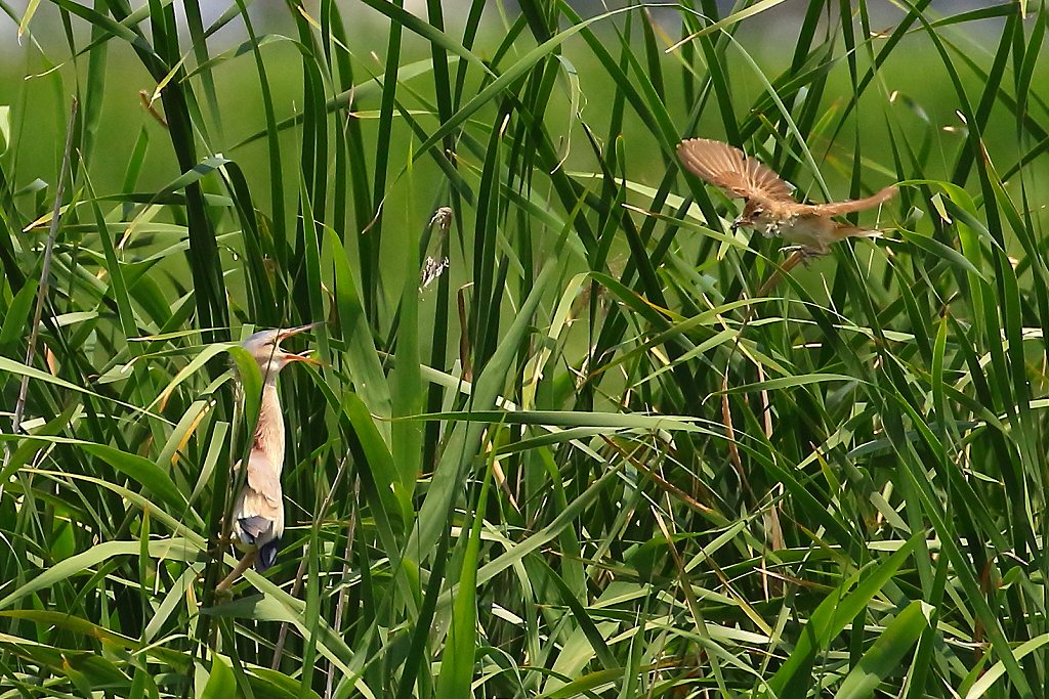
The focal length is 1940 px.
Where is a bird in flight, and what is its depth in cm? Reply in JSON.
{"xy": [774, 198], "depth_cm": 195.4}
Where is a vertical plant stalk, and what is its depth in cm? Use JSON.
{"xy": [305, 558], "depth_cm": 187.4}
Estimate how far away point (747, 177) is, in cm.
193.7
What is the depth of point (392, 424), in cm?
185.9
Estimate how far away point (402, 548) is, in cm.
179.5
